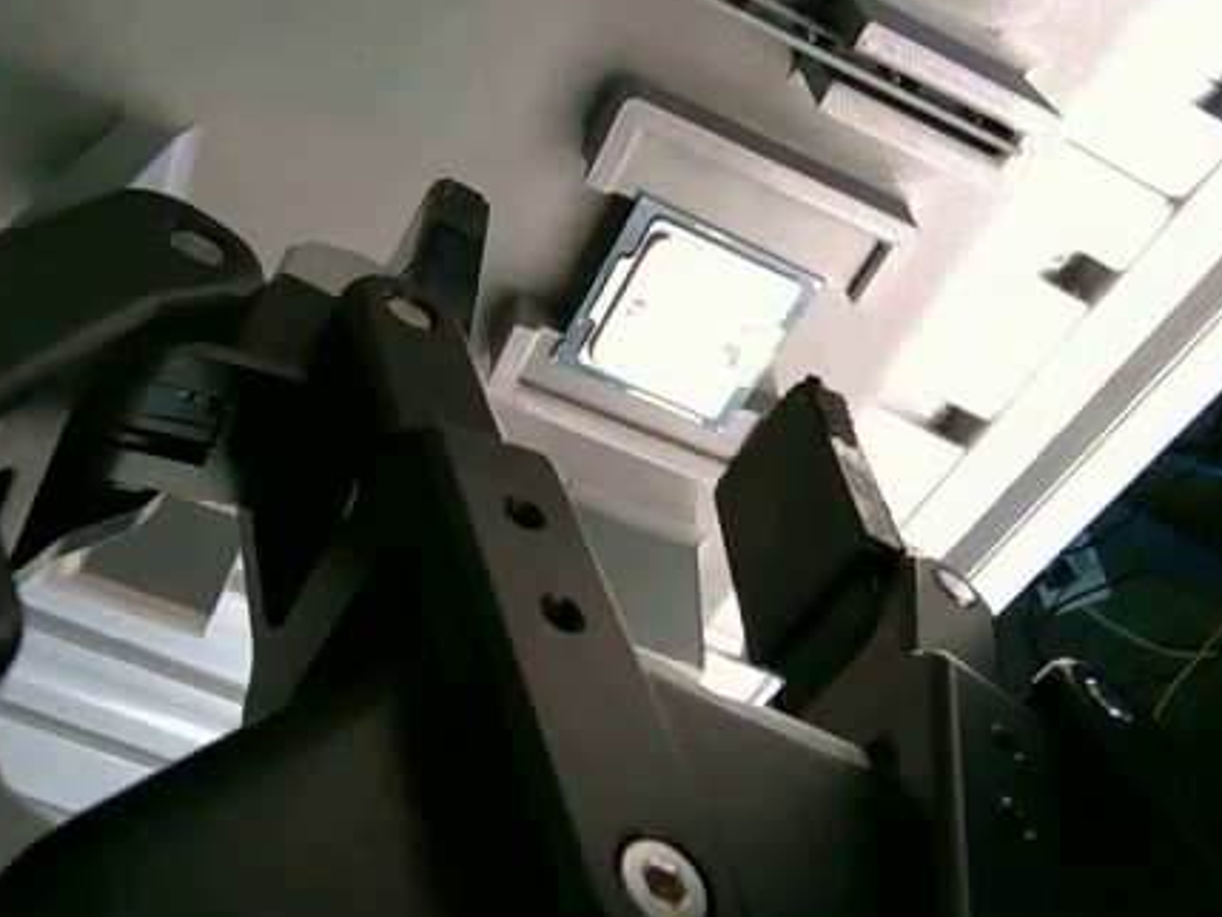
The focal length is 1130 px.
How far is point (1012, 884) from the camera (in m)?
0.081
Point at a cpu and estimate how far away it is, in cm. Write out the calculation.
Position in the image: (690, 311)
Edges: (597, 274), (770, 361)
Span in pixels = sqrt((770 - 597)**2 + (361 - 274)**2) = 194 px
True span ~ 3.7 cm
Distance = focal length * true span / span in pixels = 1130 * 3.7 / 194 = 21.6 cm
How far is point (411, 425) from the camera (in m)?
0.098
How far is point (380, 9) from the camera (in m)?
0.192
